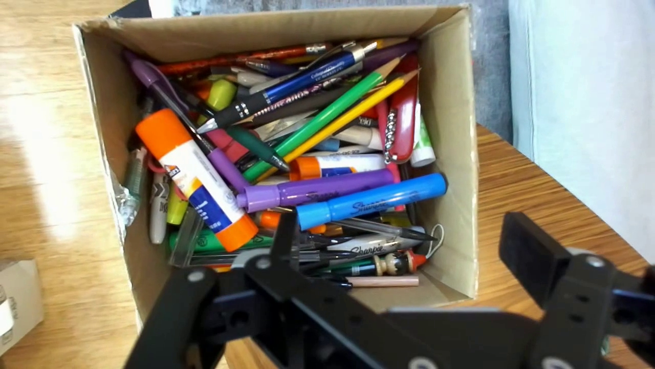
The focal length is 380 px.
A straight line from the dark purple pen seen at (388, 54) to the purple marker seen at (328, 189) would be 11.0 centimetres long.
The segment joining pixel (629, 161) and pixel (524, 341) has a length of 84.7 centimetres.
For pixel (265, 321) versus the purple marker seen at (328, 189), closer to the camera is pixel (265, 321).
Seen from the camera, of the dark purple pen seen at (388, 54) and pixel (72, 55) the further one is pixel (72, 55).
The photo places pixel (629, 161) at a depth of 73.3 centimetres.
